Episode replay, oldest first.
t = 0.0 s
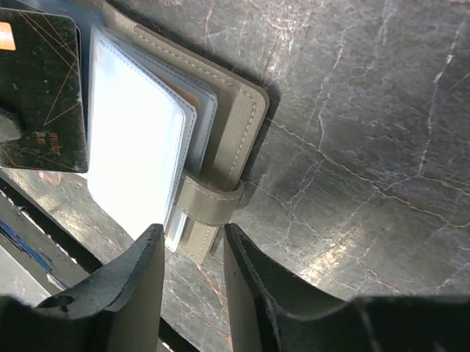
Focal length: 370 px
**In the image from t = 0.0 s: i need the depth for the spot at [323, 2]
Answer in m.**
0.105

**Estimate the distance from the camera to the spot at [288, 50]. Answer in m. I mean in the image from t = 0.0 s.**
0.117

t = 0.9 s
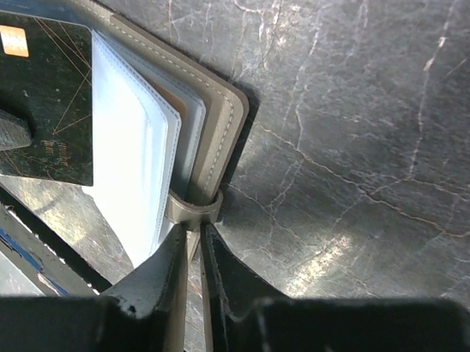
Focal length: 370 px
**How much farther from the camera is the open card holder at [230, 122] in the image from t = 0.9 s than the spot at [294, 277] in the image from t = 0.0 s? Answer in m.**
0.024

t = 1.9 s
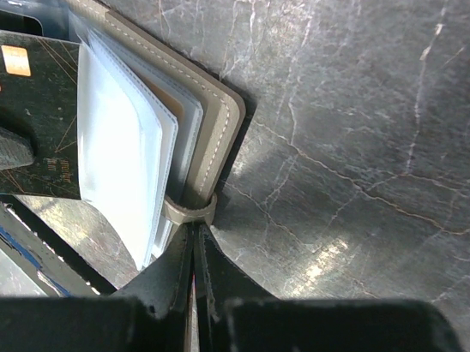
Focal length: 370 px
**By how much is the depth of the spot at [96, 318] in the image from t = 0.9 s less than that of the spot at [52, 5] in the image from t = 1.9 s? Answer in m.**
0.095

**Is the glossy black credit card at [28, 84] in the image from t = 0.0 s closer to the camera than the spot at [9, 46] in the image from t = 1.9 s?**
No.

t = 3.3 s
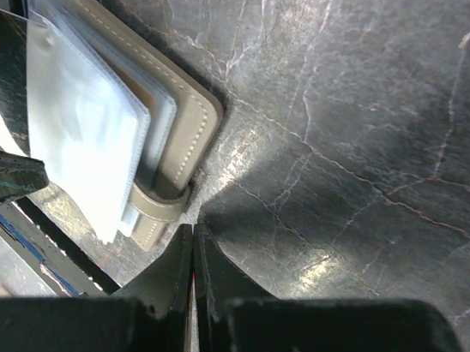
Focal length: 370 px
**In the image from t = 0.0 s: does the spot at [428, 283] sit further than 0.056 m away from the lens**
Yes.

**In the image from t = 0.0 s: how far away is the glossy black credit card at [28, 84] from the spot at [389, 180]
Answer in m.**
0.146

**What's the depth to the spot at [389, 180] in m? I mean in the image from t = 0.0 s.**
0.121

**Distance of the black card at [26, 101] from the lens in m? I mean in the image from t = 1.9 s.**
0.140

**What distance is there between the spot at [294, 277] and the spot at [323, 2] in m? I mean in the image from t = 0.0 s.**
0.074

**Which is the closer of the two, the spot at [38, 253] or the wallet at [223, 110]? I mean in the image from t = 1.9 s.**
wallet at [223, 110]

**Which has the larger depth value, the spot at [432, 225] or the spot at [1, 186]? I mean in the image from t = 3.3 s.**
spot at [1, 186]

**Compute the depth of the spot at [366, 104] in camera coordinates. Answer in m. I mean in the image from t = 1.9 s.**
0.092

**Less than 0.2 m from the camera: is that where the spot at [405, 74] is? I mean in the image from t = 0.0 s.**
Yes.

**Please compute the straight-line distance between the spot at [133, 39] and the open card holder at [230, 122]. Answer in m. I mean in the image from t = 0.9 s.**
0.044

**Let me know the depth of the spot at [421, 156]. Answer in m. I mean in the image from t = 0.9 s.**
0.095

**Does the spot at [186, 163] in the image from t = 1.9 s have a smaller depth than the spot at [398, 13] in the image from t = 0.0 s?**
No.

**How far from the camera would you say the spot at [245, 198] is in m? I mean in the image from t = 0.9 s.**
0.137

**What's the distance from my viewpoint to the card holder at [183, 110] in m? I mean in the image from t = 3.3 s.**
0.113

